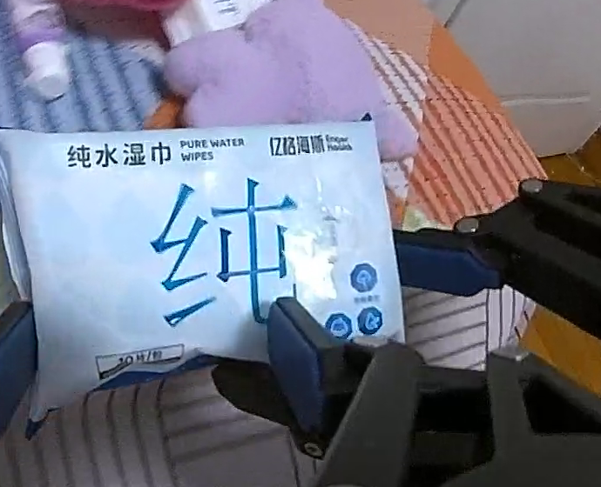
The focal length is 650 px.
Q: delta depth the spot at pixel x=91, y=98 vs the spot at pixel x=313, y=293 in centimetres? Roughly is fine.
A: 9 cm
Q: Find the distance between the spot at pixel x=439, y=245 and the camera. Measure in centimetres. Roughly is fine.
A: 19 cm
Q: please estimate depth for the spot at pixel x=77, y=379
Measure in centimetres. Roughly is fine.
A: 15 cm
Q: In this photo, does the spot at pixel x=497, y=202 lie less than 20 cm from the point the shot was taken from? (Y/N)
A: N
